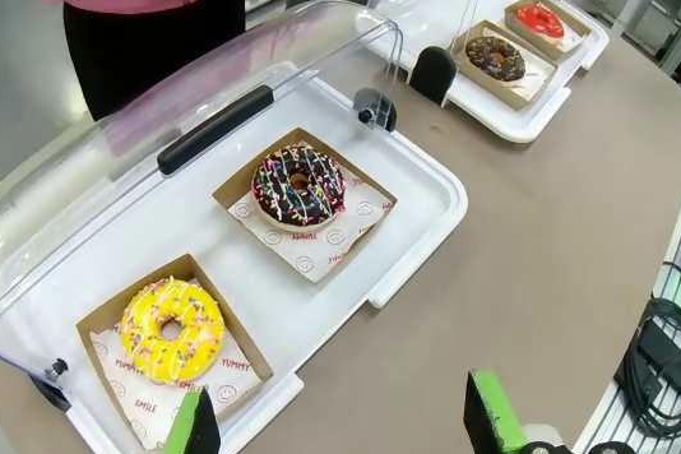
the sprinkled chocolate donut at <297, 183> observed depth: 0.467m
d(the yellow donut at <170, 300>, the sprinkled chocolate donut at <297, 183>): 0.174m
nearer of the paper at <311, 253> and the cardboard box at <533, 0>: the paper
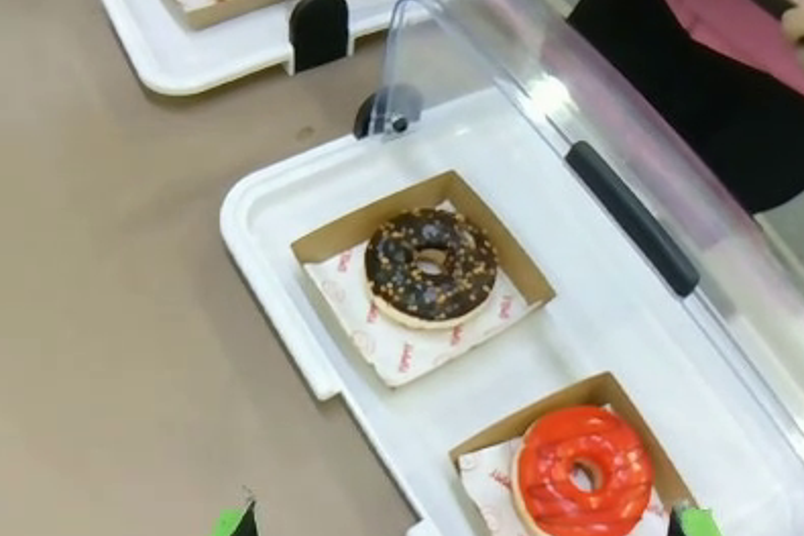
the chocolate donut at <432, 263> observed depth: 0.509m
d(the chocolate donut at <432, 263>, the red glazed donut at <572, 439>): 0.154m
